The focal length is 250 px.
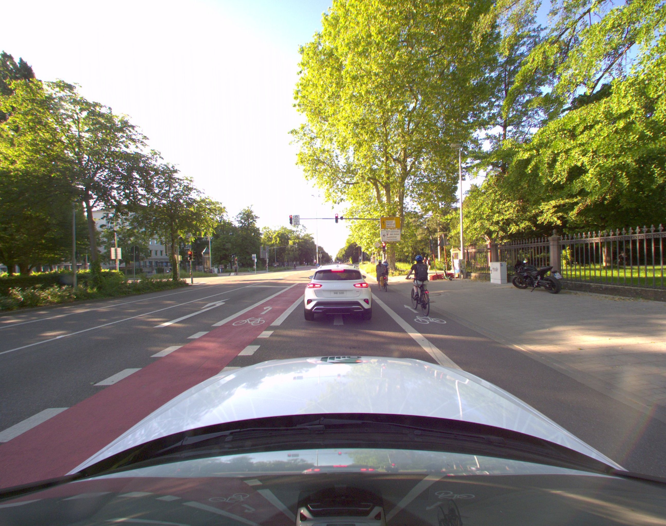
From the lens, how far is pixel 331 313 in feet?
21.0

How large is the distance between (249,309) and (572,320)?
28.6 feet

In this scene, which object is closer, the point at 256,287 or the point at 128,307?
the point at 128,307

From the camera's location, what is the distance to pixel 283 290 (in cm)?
1412

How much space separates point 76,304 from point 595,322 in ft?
64.1

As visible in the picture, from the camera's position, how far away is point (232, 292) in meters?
13.3

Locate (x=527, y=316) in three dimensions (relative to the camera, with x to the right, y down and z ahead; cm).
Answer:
(470, 136, 619)

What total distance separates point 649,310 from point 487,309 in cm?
321

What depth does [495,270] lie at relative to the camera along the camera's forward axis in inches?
488

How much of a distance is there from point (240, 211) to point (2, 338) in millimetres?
59733

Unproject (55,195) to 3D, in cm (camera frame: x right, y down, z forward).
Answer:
(-1397, -323, 1232)

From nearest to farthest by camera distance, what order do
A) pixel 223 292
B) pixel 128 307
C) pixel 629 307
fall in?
pixel 629 307
pixel 128 307
pixel 223 292

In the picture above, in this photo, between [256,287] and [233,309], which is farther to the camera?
[256,287]

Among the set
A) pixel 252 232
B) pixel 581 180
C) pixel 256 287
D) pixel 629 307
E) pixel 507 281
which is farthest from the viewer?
pixel 252 232

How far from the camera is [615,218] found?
64.8 ft

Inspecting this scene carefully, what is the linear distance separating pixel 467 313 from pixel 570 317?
2184mm

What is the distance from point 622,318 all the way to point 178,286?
24029 mm

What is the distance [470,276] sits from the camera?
15704 millimetres

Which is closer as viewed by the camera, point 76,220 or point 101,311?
point 101,311

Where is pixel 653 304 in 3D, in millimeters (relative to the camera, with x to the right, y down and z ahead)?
(7744, 1044, 6115)

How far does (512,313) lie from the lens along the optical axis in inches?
260

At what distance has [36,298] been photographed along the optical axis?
10914 mm

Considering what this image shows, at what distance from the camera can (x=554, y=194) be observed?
8.09 meters
